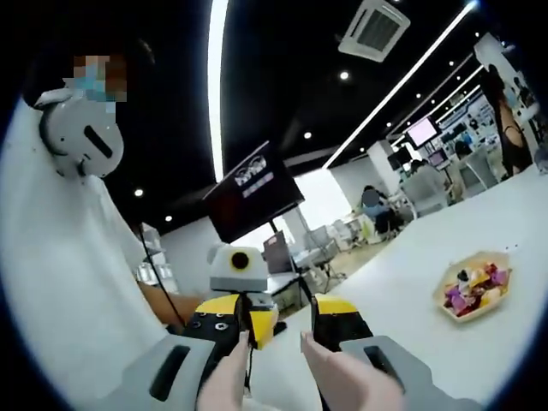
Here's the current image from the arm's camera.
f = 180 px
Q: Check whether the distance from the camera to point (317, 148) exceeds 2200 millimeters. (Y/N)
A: Y
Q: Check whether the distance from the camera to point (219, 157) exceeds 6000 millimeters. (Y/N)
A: N
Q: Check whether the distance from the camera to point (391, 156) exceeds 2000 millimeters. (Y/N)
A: Y
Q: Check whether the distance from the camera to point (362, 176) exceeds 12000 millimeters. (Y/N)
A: N
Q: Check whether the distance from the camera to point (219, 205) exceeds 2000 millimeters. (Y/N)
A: N
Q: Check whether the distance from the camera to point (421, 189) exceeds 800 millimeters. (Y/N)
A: Y
